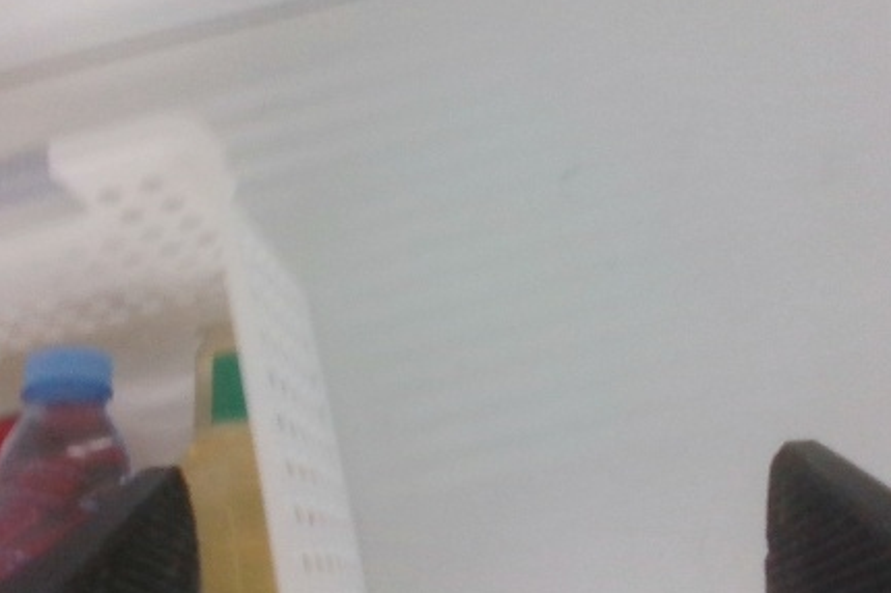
Is the bottle located at x=63, y=465 still farther away than 4 inches along the line the tool tip is pointing?
=> yes
Is the bottle located at x=63, y=465 right of the gripper or left of it?
=> Left!
